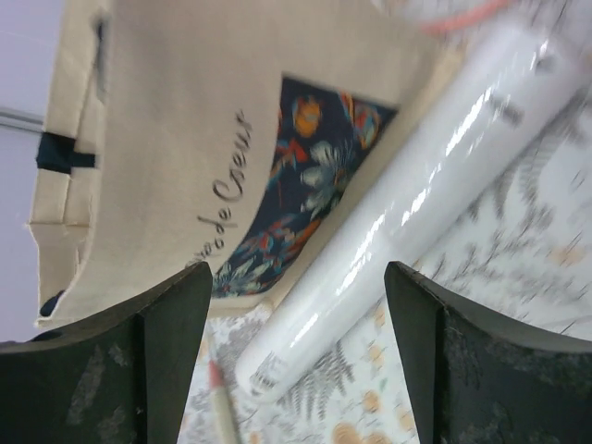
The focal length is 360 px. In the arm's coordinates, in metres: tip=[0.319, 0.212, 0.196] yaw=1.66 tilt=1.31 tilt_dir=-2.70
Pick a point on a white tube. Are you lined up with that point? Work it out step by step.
White tube: pixel (516, 80)
Going straight down, the gripper lands at: (495, 293)
Gap right in the image ≈ 0.057 m
Gap up in the image ≈ 0.111 m
Image right, in the arm's axes = (cos(yaw), sin(yaw)) = (cos(1.66), sin(1.66)) = (-0.089, 0.996)
Image up, in the arm's axes = (-sin(yaw), cos(yaw)) = (-0.996, -0.089)
Move = gap right * image right + gap up * image up = 0.057 * (-0.089, 0.996) + 0.111 * (-0.996, -0.089) = (-0.116, 0.047) m
Goal = tip + move = (0.319, 0.212) + (-0.116, 0.047) = (0.203, 0.259) m
Length of the move = sqrt((-0.116)^2 + 0.047^2) = 0.125 m
Lined up (within 0.02 m)? 0.125 >= 0.02, so no
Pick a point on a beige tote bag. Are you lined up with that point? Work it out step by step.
Beige tote bag: pixel (169, 154)
Going straight down, the gripper lands at: (495, 293)
Gap right in the image ≈ -0.056 m
Gap up in the image ≈ 0.064 m
Image right, in the arm's axes = (cos(yaw), sin(yaw)) = (cos(1.66), sin(1.66)) = (-0.089, 0.996)
Image up, in the arm's axes = (-sin(yaw), cos(yaw)) = (-0.996, -0.089)
Move = gap right * image right + gap up * image up = -0.056 * (-0.089, 0.996) + 0.064 * (-0.996, -0.089) = (-0.059, -0.061) m
Goal = tip + move = (0.319, 0.212) + (-0.059, -0.061) = (0.260, 0.151) m
Length of the move = sqrt((-0.059)^2 + (-0.061)^2) = 0.085 m
Lined up (within 0.02 m)? 0.085 >= 0.02, so no
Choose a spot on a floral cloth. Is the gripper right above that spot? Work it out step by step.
Floral cloth: pixel (329, 129)
Going straight down, the gripper lands at: (495, 293)
Gap right in the image ≈ -0.052 m
Gap up in the image ≈ 0.115 m
Image right, in the arm's axes = (cos(yaw), sin(yaw)) = (cos(1.66), sin(1.66)) = (-0.089, 0.996)
Image up, in the arm's axes = (-sin(yaw), cos(yaw)) = (-0.996, -0.089)
Move = gap right * image right + gap up * image up = -0.052 * (-0.089, 0.996) + 0.115 * (-0.996, -0.089) = (-0.110, -0.062) m
Goal = tip + move = (0.319, 0.212) + (-0.110, -0.062) = (0.209, 0.150) m
Length of the move = sqrt((-0.110)^2 + (-0.062)^2) = 0.126 m
Lined up (within 0.02 m)? 0.126 >= 0.02, so no
